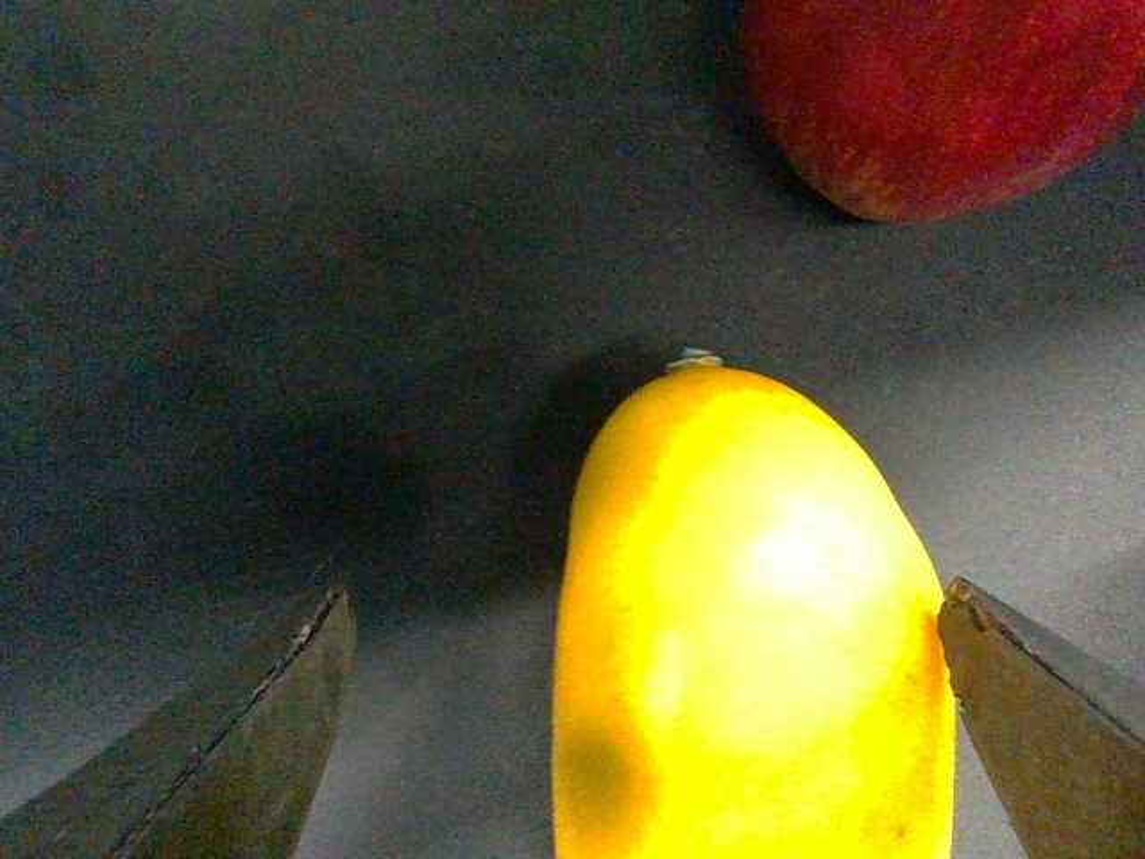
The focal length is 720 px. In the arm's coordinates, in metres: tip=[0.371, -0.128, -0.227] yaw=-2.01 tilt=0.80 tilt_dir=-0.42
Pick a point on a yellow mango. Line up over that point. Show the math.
Yellow mango: at (752, 627)
Going straight down, the gripper lands at: (629, 597)
Offset right in the picture ≈ 0.014 m
Offset up in the picture ≈ -0.004 m
Picture right, in the arm's axes = (cos(yaw), sin(yaw)) = (cos(-2.01), sin(-2.01)) = (-0.425, -0.905)
Picture up, in the arm's axes = (-sin(yaw), cos(yaw)) = (0.905, -0.425)
Move = offset right × picture right + offset up × picture up = 0.014 × (-0.425, -0.905) + (-0.004) × (0.905, -0.425) = (-0.010, -0.011) m
New position = tip + move = (0.371, -0.128) + (-0.010, -0.011) = (0.361, -0.139) m
Length of the move = √((-0.010)² + (-0.011)²) = 0.015 m
Lined up to begin with (within 0.02 m)? 0.015 < 0.02, so yes
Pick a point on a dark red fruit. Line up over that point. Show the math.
Dark red fruit: at (931, 92)
Going straight down, the gripper lands at: (629, 597)
Offset right in the picture ≈ 0.045 m
Offset up in the picture ≈ 0.074 m
Picture right, in the arm's axes = (cos(yaw), sin(yaw)) = (cos(-2.01), sin(-2.01)) = (-0.425, -0.905)
Picture up, in the arm's axes = (-sin(yaw), cos(yaw)) = (0.905, -0.425)
Move = offset right × picture right + offset up × picture up = 0.045 × (-0.425, -0.905) + 0.074 × (0.905, -0.425) = (0.048, -0.072) m
New position = tip + move = (0.371, -0.128) + (0.048, -0.072) = (0.419, -0.200) m
Length of the move = √(0.048² + (-0.072)²) = 0.087 m
Lined up to begin with (within 0.02 m)? 0.087 ≥ 0.02, so no
